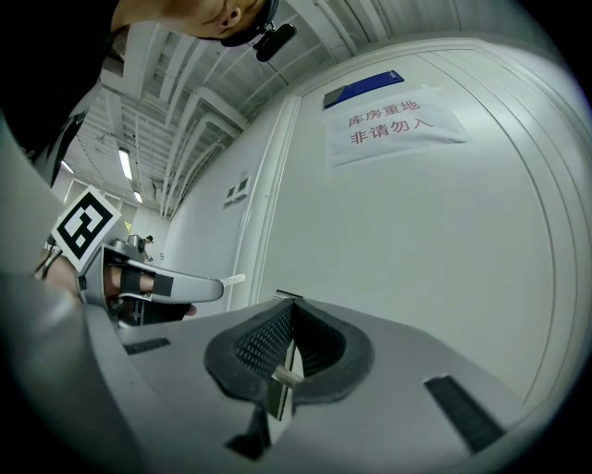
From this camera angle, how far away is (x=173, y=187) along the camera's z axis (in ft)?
6.997

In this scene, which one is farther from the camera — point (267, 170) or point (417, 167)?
point (267, 170)

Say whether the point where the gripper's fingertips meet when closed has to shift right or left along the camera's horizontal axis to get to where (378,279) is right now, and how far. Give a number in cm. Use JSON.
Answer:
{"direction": "right", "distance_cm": 12.9}

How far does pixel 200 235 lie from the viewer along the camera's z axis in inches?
31.62

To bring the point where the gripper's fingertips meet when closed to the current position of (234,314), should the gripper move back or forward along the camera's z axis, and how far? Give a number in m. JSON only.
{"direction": "back", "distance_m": 0.033}

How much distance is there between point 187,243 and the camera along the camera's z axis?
1.040 metres

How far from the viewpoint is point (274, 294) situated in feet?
0.962

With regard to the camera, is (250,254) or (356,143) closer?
(356,143)

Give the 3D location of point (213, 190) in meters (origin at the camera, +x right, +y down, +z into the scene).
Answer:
(-0.625, -0.308, 0.938)

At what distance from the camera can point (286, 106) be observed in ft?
1.904

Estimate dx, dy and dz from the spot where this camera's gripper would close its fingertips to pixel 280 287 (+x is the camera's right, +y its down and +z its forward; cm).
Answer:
(-2.7, 6.9, 18.3)

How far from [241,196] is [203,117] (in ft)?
3.569

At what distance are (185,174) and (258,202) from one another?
242.3 cm

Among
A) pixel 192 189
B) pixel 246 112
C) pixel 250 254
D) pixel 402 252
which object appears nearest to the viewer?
pixel 402 252

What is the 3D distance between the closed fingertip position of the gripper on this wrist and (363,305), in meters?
0.146

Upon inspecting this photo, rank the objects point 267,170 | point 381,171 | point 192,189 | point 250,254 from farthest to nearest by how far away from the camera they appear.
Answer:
point 192,189, point 267,170, point 250,254, point 381,171

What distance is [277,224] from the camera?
35.7 cm

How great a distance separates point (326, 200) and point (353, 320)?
0.248m

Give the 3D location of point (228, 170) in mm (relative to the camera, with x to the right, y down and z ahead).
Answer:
(-446, -399, 829)

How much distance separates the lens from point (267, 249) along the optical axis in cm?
35.3

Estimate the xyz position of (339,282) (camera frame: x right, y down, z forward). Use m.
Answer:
(0.071, 0.086, 0.220)

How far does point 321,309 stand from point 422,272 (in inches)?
6.61

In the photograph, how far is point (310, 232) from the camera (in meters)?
0.287

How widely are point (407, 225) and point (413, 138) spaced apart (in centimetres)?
18.6

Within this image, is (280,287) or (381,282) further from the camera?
(280,287)

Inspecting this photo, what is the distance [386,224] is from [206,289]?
0.263 meters

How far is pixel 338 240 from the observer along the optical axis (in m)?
0.245
